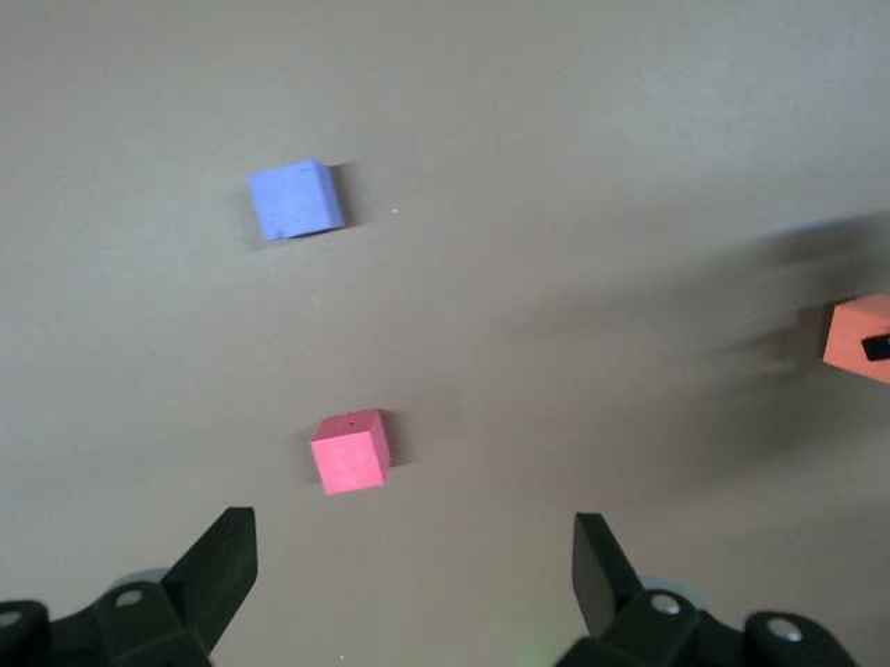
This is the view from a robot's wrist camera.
<question>Which way would a fan aimed from the red-pink cube at 348,452 at the orange block at 850,339 push the air, right or left as seen by the camera?</question>
<answer>Right</answer>
<question>In a mirrored, selfie-style preview of this shot, which way from the orange block at 850,339 is the red-pink cube at 348,452: left or right?</question>
<answer>Right</answer>
